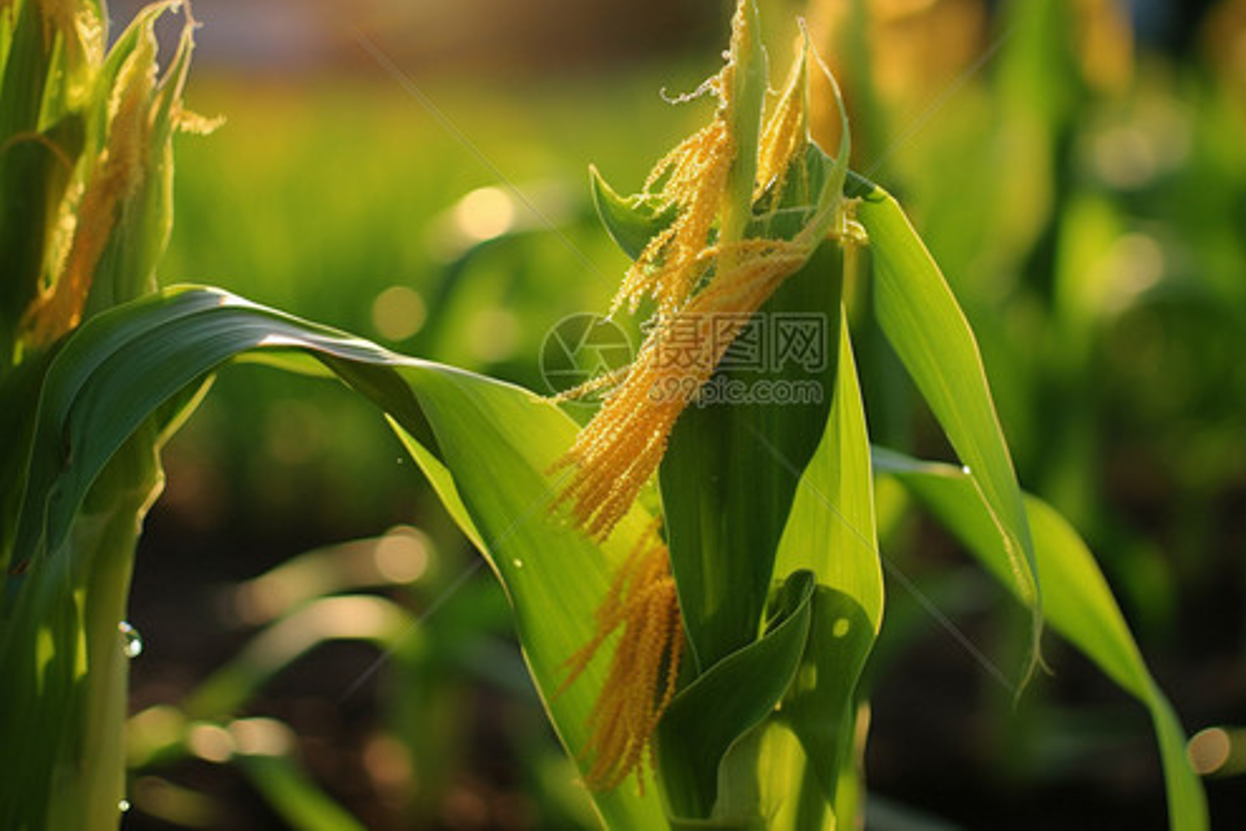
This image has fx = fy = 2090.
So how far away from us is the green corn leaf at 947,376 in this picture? I'd estimate 25.6 inches.
